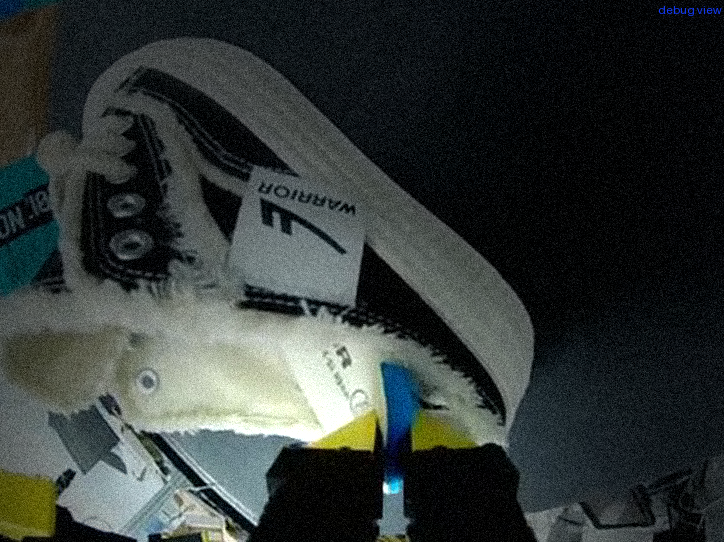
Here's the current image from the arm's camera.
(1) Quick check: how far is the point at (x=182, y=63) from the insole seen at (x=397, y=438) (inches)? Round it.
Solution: 6 inches
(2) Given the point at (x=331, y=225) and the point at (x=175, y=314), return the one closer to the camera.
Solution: the point at (x=175, y=314)
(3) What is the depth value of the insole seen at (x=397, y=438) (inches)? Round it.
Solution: 3 inches
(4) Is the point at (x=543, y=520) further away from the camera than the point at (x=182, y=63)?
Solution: yes
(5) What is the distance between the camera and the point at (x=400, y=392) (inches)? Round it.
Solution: 3 inches
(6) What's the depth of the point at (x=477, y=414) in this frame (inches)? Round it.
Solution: 4 inches
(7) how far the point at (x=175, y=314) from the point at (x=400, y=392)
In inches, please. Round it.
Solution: 2 inches
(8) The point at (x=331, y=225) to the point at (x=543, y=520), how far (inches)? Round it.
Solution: 77 inches
